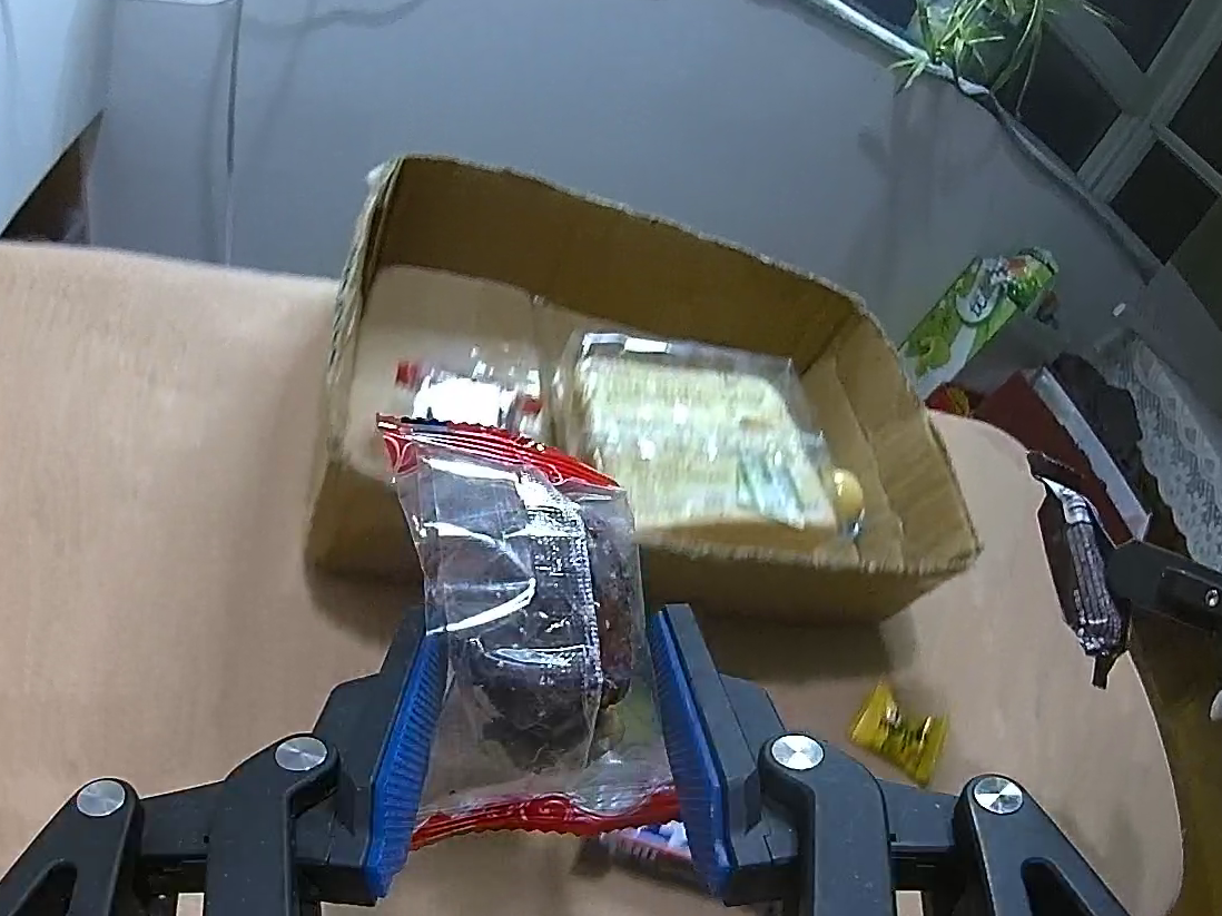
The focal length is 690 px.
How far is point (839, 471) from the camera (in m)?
0.304
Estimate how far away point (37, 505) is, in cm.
17.7
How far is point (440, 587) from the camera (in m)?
0.103
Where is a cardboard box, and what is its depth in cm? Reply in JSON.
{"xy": [460, 252], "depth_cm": 30.2}
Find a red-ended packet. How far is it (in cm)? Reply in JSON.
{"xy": [547, 739], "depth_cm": 9.8}
